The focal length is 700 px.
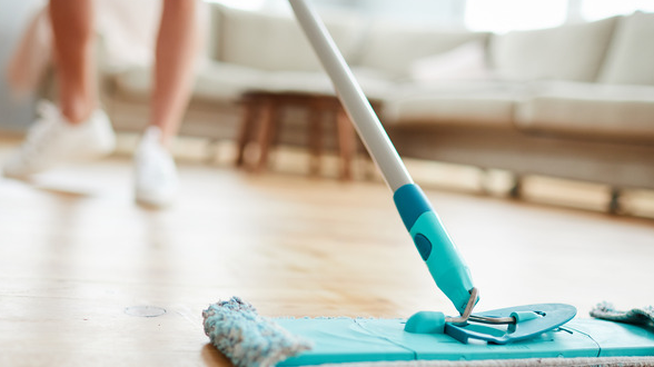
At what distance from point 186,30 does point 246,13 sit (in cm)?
255

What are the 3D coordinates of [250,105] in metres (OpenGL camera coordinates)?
(-0.32, 0.33, -2.93)

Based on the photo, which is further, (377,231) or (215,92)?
(215,92)

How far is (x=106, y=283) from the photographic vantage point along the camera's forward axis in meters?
0.62

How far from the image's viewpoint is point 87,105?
150 centimetres

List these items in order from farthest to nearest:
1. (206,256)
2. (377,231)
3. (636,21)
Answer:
(636,21) → (377,231) → (206,256)

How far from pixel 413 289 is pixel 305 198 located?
1.05 meters

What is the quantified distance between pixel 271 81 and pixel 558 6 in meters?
2.27

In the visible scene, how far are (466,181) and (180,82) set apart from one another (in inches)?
102

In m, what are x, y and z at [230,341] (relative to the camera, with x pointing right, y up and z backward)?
(-0.06, -0.10, -0.43)

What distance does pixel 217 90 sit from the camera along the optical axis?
3178mm

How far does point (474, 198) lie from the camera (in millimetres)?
2446

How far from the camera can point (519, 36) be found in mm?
3410

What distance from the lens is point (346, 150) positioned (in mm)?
2732

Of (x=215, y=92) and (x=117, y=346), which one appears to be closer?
(x=117, y=346)

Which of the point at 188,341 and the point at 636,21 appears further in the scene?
the point at 636,21

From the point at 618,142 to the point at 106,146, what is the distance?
164 cm

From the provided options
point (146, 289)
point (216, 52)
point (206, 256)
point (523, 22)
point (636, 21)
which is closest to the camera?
point (146, 289)

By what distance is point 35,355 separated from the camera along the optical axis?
0.41 metres

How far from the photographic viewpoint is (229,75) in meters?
3.34

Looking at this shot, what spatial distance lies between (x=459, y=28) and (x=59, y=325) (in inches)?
142

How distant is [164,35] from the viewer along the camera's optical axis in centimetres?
138

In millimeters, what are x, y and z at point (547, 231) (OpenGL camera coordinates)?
(475, -104, -1523)
